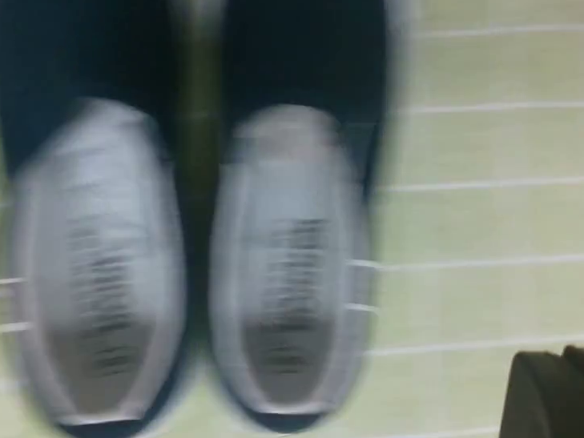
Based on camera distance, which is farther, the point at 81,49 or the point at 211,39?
the point at 211,39

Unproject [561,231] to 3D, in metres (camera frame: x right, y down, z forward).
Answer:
(0.131, 0.006, 0.357)

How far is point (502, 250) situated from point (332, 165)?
0.349 ft

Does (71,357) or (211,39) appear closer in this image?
(71,357)

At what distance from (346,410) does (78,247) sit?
0.140m

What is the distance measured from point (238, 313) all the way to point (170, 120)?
8.9cm

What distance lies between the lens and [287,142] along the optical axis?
29.6cm

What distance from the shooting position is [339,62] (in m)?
0.300

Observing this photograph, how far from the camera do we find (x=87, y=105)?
0.278 m

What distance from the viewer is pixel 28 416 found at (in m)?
0.313

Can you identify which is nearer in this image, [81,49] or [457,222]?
[81,49]

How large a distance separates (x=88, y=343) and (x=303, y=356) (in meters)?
0.084

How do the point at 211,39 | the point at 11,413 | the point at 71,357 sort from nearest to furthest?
the point at 71,357 < the point at 11,413 < the point at 211,39

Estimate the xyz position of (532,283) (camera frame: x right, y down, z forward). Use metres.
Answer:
(0.115, 0.031, 0.351)

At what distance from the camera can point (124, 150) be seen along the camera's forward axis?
292 mm

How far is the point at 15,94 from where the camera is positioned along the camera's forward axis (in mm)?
288

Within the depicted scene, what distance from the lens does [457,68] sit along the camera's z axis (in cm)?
36.5

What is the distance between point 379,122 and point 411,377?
12.0cm

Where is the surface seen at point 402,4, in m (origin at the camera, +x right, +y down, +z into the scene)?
(0.055, -0.108, 0.368)

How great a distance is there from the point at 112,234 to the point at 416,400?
0.516ft

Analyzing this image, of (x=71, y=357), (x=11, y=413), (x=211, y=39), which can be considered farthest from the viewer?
(x=211, y=39)

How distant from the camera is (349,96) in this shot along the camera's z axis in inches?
11.76

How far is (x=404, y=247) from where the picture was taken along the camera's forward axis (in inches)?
13.69
